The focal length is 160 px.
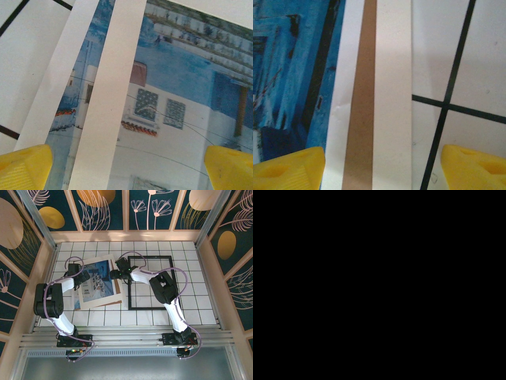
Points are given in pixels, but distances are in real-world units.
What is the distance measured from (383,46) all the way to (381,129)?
59 millimetres

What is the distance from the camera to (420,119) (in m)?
0.099

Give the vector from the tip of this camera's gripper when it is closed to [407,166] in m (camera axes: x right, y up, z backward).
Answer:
(0.016, -0.009, -0.004)

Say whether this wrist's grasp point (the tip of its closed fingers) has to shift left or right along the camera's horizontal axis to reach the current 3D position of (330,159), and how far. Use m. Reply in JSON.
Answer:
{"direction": "left", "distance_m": 0.038}

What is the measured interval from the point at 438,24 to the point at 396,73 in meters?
0.042

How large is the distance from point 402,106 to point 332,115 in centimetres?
5.3

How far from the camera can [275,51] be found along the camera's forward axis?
0.472 ft

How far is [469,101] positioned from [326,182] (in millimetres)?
110

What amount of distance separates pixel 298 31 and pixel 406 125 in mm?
124

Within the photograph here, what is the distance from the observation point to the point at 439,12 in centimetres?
10.4

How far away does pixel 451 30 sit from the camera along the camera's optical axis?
3.94 inches

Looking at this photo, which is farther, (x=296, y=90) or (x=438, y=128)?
(x=296, y=90)

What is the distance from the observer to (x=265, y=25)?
6.04 inches

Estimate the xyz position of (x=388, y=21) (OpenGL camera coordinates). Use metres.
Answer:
(0.007, 0.055, -0.113)

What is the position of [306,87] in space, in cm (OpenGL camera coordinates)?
(-6.0, 0.7, -12.7)

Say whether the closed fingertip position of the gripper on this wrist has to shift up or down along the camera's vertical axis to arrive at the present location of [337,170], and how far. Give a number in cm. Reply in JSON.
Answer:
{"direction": "down", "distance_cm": 1.8}

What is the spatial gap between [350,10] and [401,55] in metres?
0.058

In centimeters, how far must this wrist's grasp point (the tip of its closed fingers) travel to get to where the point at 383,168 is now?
1.4

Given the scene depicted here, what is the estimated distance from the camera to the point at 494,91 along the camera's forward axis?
0.088m

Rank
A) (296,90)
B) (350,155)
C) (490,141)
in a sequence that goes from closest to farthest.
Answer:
(490,141) < (350,155) < (296,90)

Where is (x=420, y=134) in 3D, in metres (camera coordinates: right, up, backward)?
(0.026, -0.024, -0.098)

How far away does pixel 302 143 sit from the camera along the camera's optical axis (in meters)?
0.122

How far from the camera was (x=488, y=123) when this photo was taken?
0.287 feet

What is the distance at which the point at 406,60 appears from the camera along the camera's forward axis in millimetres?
105

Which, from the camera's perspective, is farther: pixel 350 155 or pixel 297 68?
pixel 297 68

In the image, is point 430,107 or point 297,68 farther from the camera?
point 297,68

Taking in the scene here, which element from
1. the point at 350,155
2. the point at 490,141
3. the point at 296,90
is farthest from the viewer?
the point at 296,90
